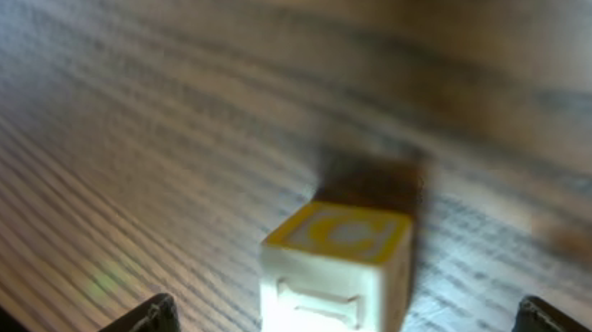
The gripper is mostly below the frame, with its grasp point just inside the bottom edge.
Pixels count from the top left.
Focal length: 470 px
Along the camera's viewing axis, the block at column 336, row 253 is 4.1 in out.
